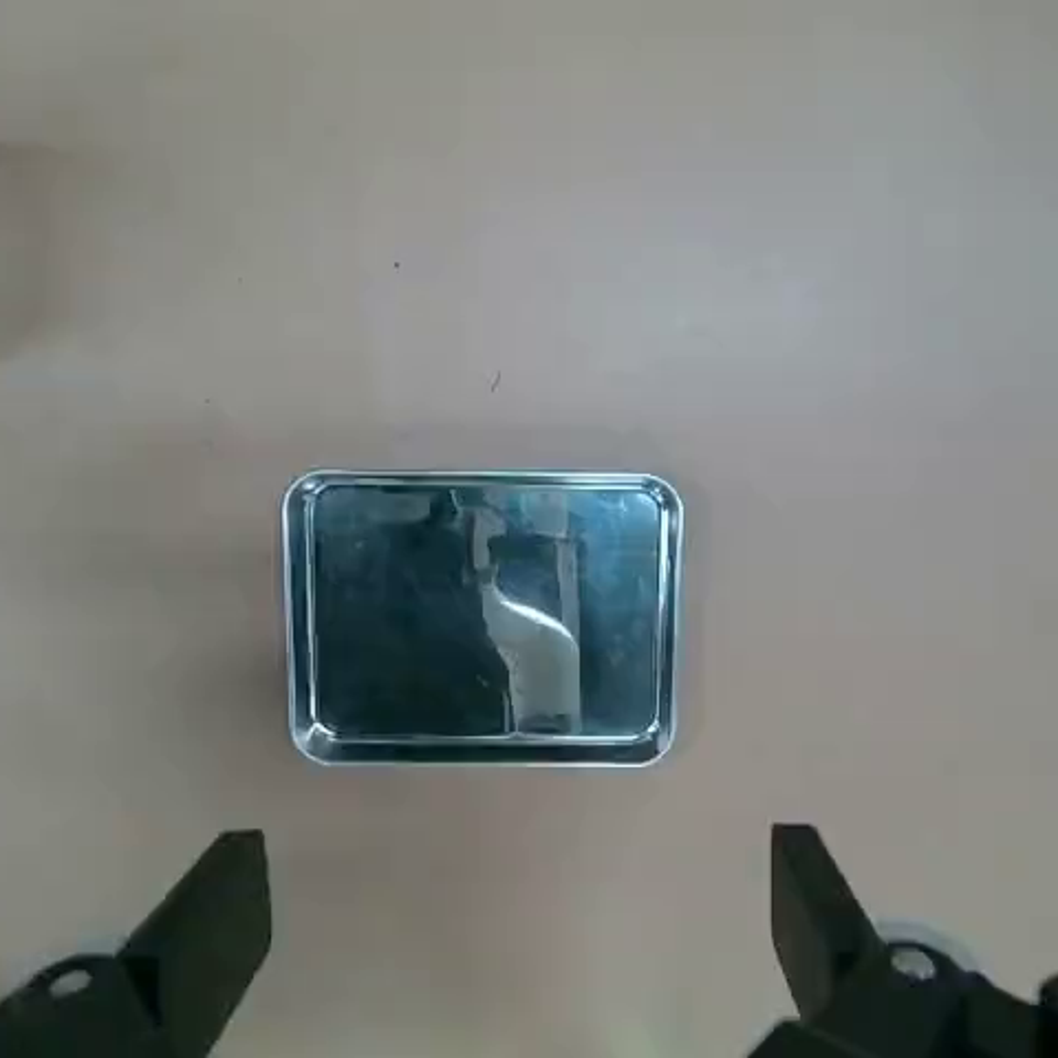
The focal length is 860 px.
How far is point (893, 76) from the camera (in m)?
0.543
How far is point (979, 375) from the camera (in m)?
0.573
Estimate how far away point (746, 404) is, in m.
0.573
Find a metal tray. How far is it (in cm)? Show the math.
Position in the image: (486, 618)
Edge pixels: (287, 618), (677, 618)
Size in pixels = 677 - 287 = 390 px
True size ≈ 26.8 cm
Depth = focal length * true size / size in pixels = 860 * 26.8 / 390 = 59.1 cm
